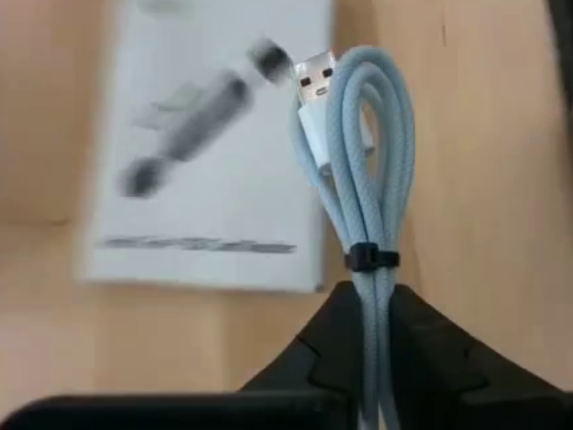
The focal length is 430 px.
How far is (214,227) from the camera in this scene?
159 mm

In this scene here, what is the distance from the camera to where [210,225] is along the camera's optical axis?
15.9 cm

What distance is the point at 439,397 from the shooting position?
5.8cm

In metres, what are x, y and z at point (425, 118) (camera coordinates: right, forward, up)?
(0.055, 0.169, 0.038)

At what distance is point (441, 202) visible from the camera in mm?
162

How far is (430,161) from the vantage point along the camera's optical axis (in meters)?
0.17

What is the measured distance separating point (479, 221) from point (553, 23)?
3.49 inches

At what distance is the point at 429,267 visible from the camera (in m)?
0.16

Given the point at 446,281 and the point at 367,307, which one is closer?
the point at 367,307

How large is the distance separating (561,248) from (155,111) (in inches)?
6.37

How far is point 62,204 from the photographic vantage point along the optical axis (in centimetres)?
18.4

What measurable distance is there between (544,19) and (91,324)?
0.22 meters

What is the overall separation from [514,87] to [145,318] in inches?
6.74

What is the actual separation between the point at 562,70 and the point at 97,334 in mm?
211

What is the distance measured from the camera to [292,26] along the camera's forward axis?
0.553ft

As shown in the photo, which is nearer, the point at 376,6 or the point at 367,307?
the point at 367,307

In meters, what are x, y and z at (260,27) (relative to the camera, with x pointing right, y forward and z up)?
(-0.010, 0.170, 0.072)

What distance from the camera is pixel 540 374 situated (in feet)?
0.48

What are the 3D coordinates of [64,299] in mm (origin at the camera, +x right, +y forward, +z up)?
(-86, 177, -33)

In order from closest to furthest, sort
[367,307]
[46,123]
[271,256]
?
[367,307] < [271,256] < [46,123]

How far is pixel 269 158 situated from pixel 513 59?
0.350ft

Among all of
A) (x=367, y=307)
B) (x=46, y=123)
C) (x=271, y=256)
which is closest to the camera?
(x=367, y=307)
